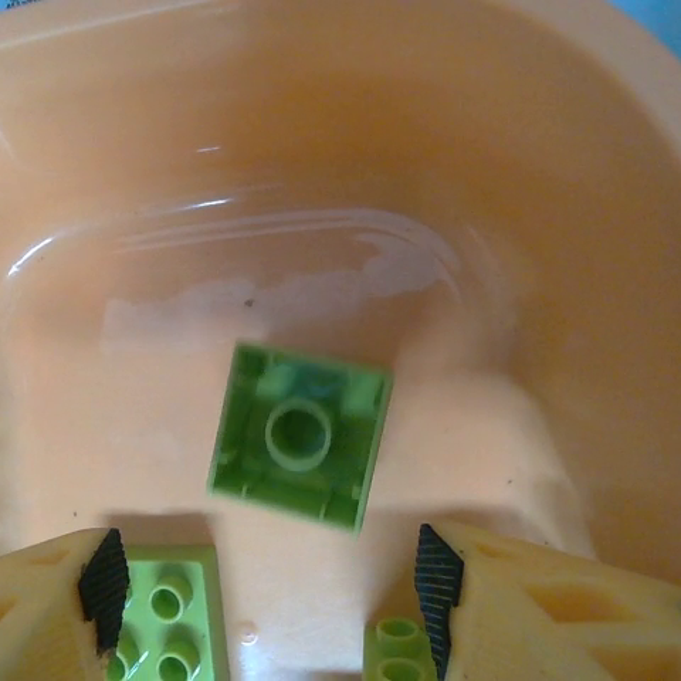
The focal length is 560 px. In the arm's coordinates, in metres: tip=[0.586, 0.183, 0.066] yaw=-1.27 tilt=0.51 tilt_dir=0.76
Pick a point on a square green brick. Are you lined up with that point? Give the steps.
Square green brick: pixel (281, 429)
Spot straight below the gripper: (299, 508)
Offset right in the image ≈ -0.003 m
Offset up in the image ≈ 0.017 m
Image right, in the arm's axes = (cos(yaw), sin(yaw)) = (cos(-1.27), sin(-1.27)) = (0.296, -0.955)
Image up, in the arm's axes = (-sin(yaw), cos(yaw)) = (0.955, 0.296)
Move = offset right · image right + offset up · image up = -0.003 · (0.296, -0.955) + 0.017 · (0.955, 0.296) = (0.015, 0.008) m
Target = tip + move = (0.586, 0.183) + (0.015, 0.008) = (0.601, 0.191) m
Length of the move = √(0.015² + 0.008²) = 0.017 m
Lined up (within 0.02 m)? 0.017 < 0.02, so yes
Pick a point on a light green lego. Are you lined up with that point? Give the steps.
Light green lego: pixel (397, 651)
Spot straight below the gripper: (299, 508)
Offset right in the image ≈ 0.019 m
Offset up in the image ≈ -0.035 m
Image right, in the arm's axes = (cos(yaw), sin(yaw)) = (cos(-1.27), sin(-1.27)) = (0.296, -0.955)
Image up, in the arm's axes = (-sin(yaw), cos(yaw)) = (0.955, 0.296)
Move = offset right · image right + offset up · image up = 0.019 · (0.296, -0.955) + (-0.035) · (0.955, 0.296) = (-0.028, -0.029) m
Target = tip + move = (0.586, 0.183) + (-0.028, -0.029) = (0.558, 0.154) m
Length of the move = √((-0.028)² + (-0.029)²) = 0.040 m
Lined up (within 0.02 m)? 0.040 ≥ 0.02, so no
